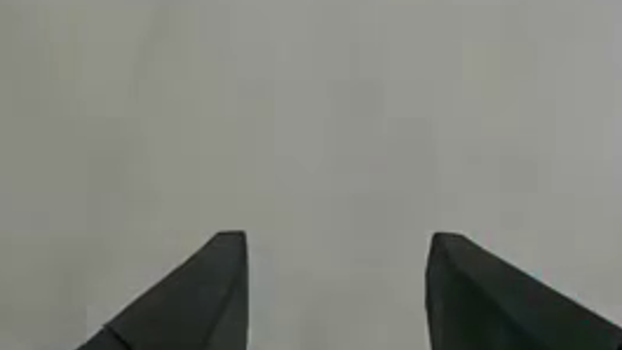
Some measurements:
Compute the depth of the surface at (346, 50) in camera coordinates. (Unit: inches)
7.9 inches
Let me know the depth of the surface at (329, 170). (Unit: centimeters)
19.5 centimeters
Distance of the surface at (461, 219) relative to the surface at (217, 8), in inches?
3.3 inches
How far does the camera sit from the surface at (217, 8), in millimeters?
194 millimeters
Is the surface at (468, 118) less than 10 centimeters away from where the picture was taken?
no
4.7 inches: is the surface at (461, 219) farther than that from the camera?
yes
